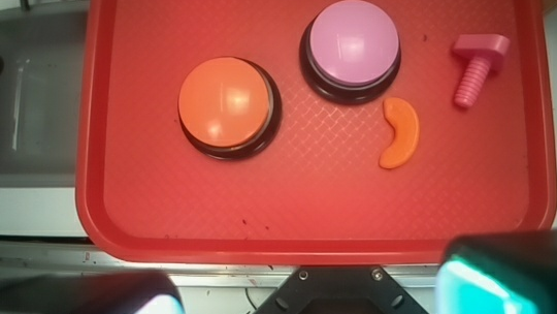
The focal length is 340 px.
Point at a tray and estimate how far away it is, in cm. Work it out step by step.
Position in the image: (309, 216)
Edge pixels: (83, 95), (549, 95)
Apparent span = 549 − 83 = 466 px
Physical span ≈ 41.1 cm
Depth = focal length × physical span / apparent span = 340 × 41.1 / 466 = 30.0 cm
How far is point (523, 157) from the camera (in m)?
0.303
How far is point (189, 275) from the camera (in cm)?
28.9
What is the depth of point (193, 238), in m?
0.290
